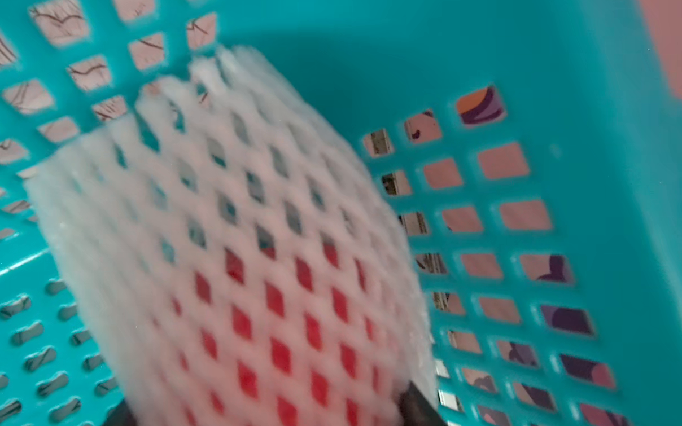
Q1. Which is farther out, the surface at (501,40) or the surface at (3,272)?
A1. The surface at (3,272)

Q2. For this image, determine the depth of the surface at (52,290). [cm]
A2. About 11.2 centimetres

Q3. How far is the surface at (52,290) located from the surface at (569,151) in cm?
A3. About 14.1 centimetres

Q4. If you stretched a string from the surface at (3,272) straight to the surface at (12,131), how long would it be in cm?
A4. About 7.5 centimetres

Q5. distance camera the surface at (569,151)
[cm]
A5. About 6.8 centimetres

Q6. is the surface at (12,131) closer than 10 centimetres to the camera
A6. Yes

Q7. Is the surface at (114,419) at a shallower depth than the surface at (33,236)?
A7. Yes

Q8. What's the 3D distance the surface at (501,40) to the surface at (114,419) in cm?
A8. About 9.8 centimetres

